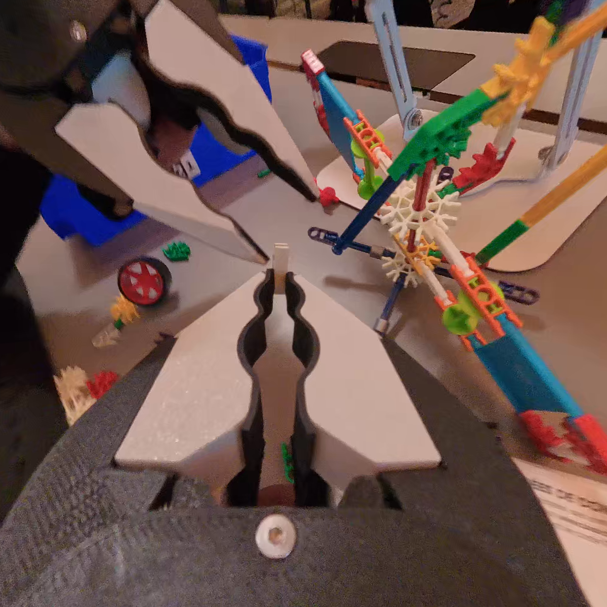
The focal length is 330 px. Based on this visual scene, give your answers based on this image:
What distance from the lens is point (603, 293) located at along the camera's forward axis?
233mm

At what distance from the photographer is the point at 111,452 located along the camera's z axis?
62 millimetres

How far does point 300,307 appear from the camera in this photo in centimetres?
11.0

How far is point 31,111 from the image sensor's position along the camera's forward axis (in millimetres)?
127

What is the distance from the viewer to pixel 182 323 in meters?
0.287

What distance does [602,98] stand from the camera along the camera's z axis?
1.149ft

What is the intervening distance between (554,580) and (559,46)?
0.143 meters

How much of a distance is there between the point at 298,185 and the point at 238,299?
79 millimetres

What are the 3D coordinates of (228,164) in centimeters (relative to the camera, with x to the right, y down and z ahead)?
(-9.9, -17.5, 41.2)

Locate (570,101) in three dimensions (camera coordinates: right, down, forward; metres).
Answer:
(0.168, -0.130, 0.229)

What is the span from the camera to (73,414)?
247 millimetres

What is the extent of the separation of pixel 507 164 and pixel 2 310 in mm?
503

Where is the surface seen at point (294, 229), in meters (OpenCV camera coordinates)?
(-0.013, -0.074, 0.329)

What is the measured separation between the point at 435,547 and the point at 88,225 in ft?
1.381

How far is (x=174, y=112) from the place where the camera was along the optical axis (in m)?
0.178

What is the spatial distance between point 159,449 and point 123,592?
24 millimetres

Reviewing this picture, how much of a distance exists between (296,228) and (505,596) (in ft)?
1.009

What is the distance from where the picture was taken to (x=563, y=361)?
0.213 m
